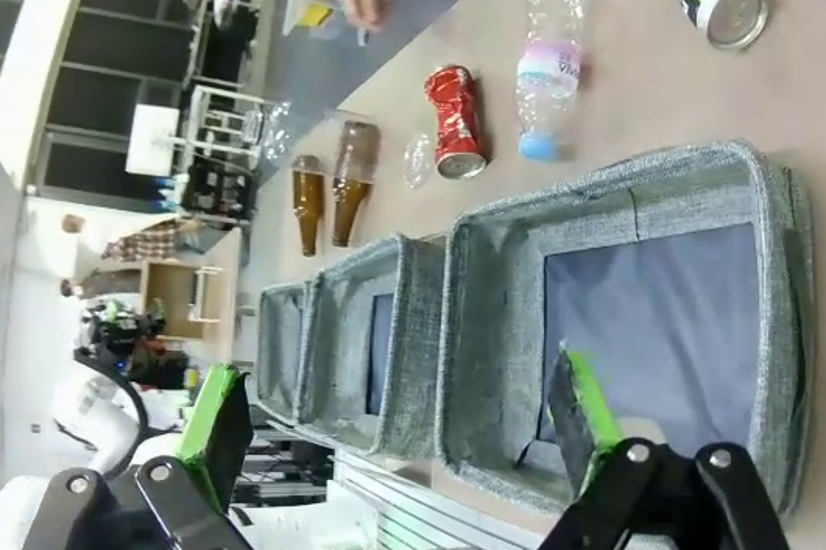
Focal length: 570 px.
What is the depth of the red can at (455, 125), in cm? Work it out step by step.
Physical size ~ 12.8 cm
Edge pixels: (446, 65), (463, 178)
Size in pixels = sqrt((463 - 446)**2 + (178 - 65)**2) = 114 px
Depth = focal length * physical size / size in pixels = 570 * 12.8 / 114 = 64.0 cm
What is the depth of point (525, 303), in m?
0.485
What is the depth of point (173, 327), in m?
2.522
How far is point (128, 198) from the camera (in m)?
5.090
